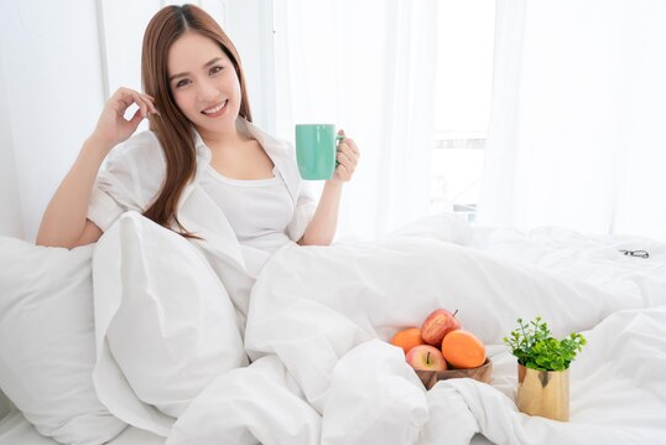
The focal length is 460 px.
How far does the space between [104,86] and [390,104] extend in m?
1.88

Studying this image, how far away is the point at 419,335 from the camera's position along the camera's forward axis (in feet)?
3.00

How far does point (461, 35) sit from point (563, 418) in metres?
2.72

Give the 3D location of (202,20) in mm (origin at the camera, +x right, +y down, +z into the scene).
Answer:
(-333, -516, 1197)

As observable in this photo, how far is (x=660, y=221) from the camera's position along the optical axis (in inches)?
106

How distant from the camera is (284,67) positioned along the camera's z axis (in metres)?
2.97

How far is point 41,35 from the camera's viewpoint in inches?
38.9

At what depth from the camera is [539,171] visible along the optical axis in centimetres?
284

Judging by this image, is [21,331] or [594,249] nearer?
[21,331]

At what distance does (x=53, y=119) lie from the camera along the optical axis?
104cm

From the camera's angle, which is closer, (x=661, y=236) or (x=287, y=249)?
(x=287, y=249)

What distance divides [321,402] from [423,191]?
231 cm

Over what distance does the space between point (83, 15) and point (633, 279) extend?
153 cm

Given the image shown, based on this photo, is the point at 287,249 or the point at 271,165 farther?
the point at 271,165

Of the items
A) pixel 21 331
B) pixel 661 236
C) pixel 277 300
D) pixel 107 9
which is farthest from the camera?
pixel 661 236

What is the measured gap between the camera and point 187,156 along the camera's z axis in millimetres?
1159

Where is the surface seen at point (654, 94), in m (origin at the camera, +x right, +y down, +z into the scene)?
(1.87, -0.74, 2.64)

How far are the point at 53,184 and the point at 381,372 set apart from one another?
0.84 meters

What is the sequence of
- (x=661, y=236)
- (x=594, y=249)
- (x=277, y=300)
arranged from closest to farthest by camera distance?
(x=277, y=300) → (x=594, y=249) → (x=661, y=236)

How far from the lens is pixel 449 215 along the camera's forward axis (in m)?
1.65

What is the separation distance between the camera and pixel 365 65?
284 cm

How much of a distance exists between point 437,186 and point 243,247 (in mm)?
2386

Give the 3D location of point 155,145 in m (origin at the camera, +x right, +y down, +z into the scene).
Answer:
(-0.44, -0.19, 1.17)
